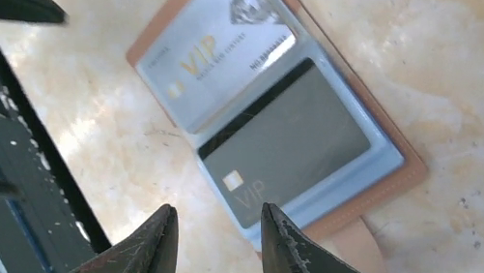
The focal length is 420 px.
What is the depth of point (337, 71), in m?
0.20
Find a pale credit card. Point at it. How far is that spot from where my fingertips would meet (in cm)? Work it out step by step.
Where the fingertips would meet: pixel (219, 213), depth ≈ 14.9 cm
Pale credit card: pixel (225, 38), depth ≈ 22.3 cm
Ahead = object depth − fingertip depth = 22.3 − 14.9 = 7.4 cm
Right of the fingertips ≈ 0.1 cm
Down from the fingertips ≈ -8.3 cm
Straight-line distance = √(ahead² + right² + down²) = √(7.4² + 0.1² + (-8.3)²) = 11.1 cm
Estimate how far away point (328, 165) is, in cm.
20.6
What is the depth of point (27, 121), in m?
0.34
